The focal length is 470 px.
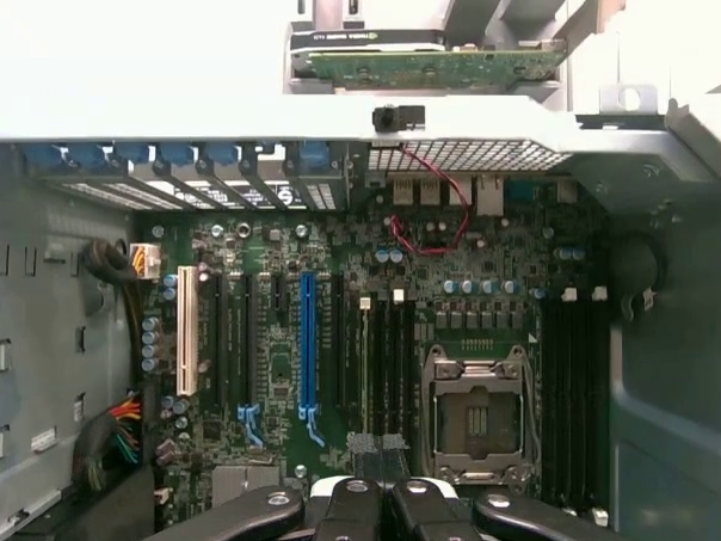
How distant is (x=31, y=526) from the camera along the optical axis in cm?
21.4

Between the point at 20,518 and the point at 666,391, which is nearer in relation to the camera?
the point at 20,518

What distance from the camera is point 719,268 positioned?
0.758 ft

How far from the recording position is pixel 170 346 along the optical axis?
1.068 ft

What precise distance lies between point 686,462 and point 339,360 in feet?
0.68

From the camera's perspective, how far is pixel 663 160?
201mm

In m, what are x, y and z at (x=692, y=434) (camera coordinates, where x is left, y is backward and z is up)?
(-0.177, -0.249, -0.087)

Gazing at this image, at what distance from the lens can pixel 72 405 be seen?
25.8 centimetres

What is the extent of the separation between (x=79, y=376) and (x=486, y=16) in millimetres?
345

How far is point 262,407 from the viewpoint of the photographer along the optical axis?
32.5 cm

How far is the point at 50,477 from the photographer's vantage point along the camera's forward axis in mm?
238

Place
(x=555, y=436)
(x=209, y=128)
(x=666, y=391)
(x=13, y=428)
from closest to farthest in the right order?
(x=209, y=128)
(x=13, y=428)
(x=666, y=391)
(x=555, y=436)

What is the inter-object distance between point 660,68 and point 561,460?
0.29 m

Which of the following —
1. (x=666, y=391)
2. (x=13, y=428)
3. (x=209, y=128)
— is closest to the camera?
(x=209, y=128)

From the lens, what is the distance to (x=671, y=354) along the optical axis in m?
0.27

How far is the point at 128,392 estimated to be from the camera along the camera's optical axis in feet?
0.99

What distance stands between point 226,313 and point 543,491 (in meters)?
0.25

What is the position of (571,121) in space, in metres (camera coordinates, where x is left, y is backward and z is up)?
(-0.087, -0.194, 0.061)

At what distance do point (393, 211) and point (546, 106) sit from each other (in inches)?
5.39

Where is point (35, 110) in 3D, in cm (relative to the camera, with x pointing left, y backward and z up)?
(12.5, -17.7, 6.1)

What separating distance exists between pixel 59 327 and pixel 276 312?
0.13 metres

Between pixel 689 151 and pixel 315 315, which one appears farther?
pixel 315 315

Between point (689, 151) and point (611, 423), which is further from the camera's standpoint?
point (611, 423)
